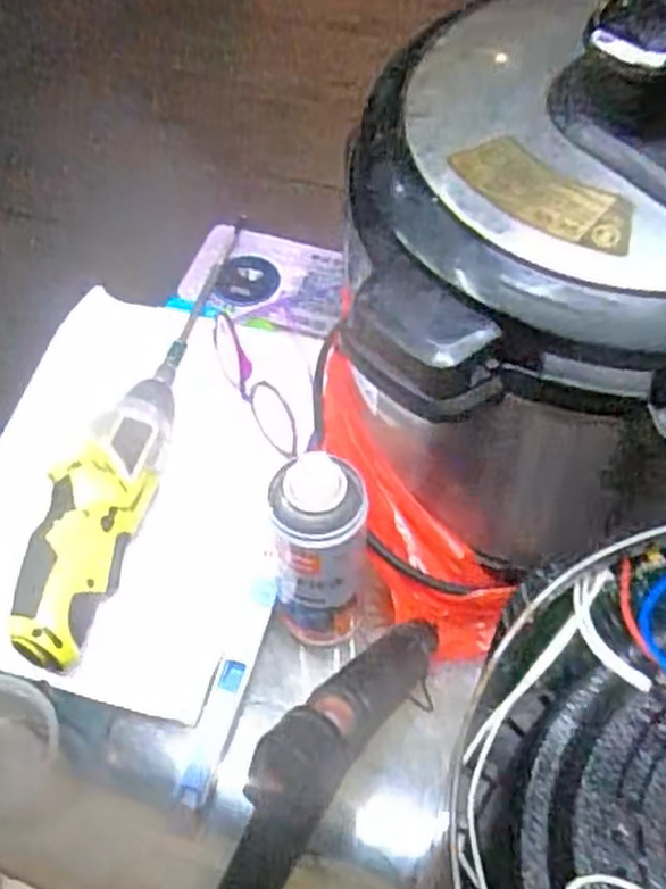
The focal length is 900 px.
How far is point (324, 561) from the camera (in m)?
0.465
